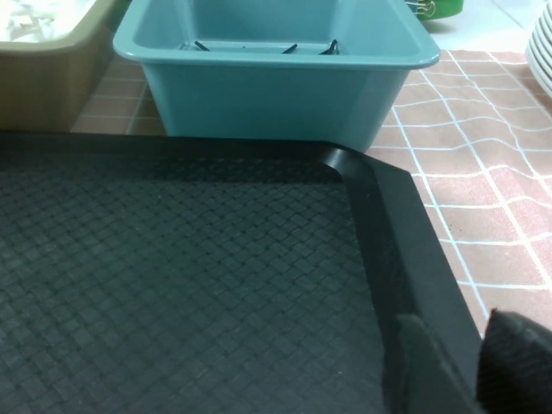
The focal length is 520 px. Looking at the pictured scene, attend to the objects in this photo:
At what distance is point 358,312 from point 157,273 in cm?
11.9

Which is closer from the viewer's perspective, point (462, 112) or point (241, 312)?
point (241, 312)

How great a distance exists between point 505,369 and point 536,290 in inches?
10.82

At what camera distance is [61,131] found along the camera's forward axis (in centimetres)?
42.9

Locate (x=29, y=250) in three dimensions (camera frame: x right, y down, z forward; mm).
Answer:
(-151, 27, 319)

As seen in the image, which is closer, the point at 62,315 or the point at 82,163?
the point at 62,315

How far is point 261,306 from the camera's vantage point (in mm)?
291

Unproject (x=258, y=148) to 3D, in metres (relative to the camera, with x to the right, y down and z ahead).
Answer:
(-0.014, -0.046, 0.408)

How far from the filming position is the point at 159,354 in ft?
0.863

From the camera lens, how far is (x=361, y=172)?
1.261ft

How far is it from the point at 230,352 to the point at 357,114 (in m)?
0.218

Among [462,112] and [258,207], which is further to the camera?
[462,112]

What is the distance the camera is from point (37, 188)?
1.207 feet

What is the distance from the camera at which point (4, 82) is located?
0.377 meters

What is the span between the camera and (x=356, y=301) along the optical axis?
297 millimetres

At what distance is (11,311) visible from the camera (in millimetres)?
281

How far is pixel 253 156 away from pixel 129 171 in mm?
96

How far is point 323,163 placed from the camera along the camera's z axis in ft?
1.343

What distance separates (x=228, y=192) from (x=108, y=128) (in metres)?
0.150

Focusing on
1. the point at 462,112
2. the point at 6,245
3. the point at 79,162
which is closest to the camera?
the point at 6,245

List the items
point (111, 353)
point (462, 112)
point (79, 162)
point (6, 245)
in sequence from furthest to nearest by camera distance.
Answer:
point (462, 112)
point (79, 162)
point (6, 245)
point (111, 353)

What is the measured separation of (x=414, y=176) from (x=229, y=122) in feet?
0.513

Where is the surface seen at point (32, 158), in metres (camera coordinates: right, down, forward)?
(-0.186, -0.037, 0.397)
